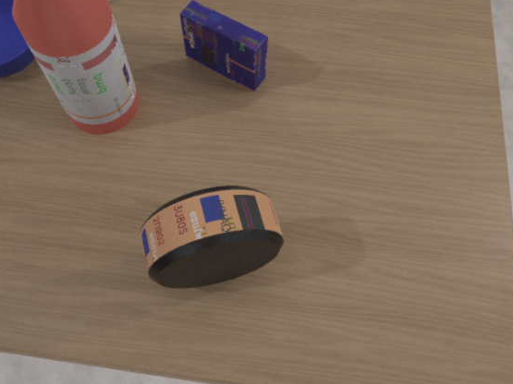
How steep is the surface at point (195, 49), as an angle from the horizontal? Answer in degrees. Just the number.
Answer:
90
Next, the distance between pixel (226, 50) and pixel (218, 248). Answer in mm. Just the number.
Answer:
179
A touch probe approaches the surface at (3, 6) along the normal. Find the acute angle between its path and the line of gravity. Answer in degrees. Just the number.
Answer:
69
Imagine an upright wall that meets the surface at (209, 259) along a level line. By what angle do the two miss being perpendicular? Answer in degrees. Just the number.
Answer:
90
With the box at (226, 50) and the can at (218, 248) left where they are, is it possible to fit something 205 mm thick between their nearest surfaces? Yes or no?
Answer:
No
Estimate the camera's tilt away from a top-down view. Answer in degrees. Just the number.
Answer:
25
